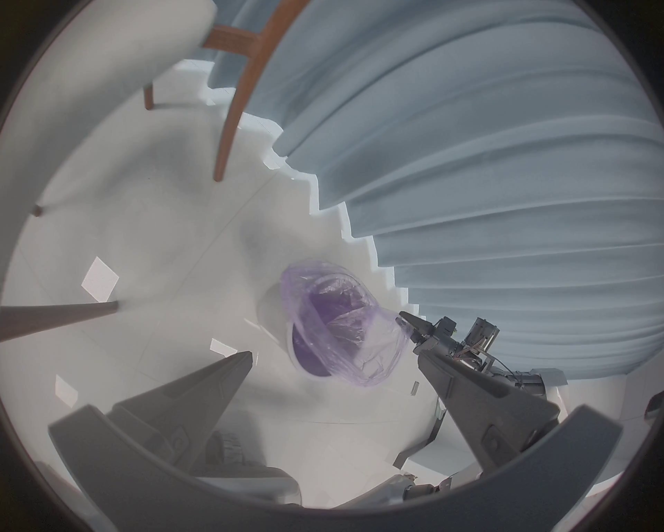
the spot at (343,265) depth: 721 millimeters
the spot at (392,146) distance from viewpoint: 399 millimeters
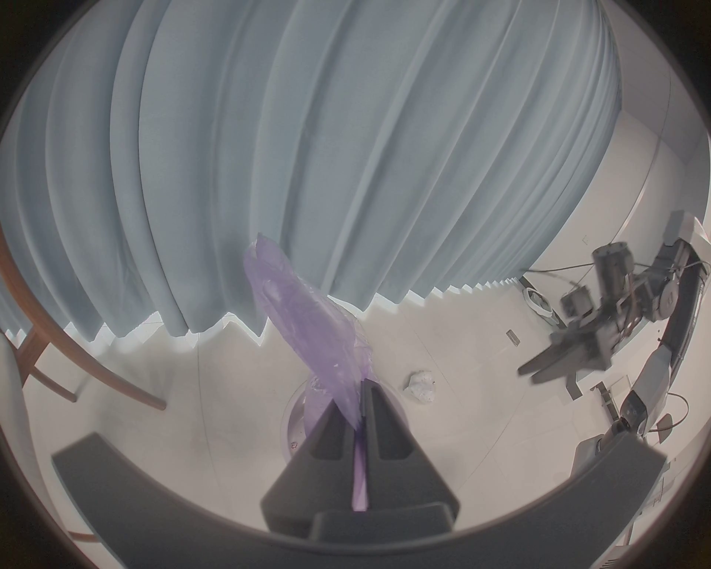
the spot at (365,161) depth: 330 millimeters
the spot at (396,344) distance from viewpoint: 724 millimeters
